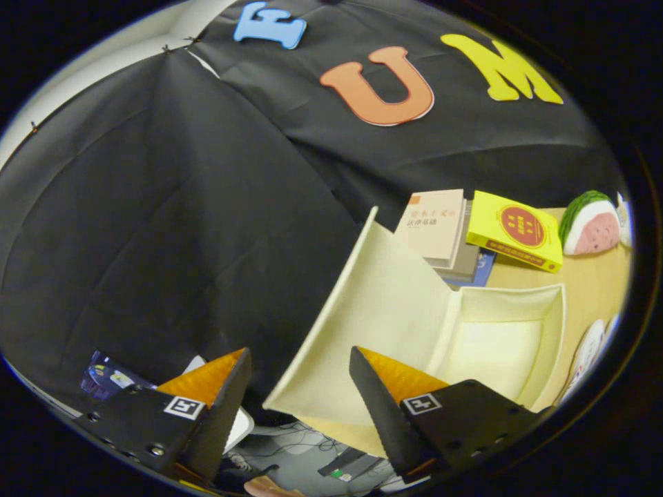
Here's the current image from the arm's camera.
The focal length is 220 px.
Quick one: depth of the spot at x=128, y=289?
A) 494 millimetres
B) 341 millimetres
A

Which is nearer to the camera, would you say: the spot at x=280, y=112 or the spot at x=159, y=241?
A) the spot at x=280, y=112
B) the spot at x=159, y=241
B

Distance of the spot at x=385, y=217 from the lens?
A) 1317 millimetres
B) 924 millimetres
B

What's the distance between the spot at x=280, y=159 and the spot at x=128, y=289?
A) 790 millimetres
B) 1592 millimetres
A

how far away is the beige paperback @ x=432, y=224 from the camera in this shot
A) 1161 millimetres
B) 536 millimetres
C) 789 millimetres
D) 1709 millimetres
B

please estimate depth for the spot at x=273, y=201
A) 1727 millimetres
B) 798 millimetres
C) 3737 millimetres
B

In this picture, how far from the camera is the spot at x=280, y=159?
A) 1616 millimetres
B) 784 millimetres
B

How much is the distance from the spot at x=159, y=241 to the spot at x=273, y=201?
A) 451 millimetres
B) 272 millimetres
A

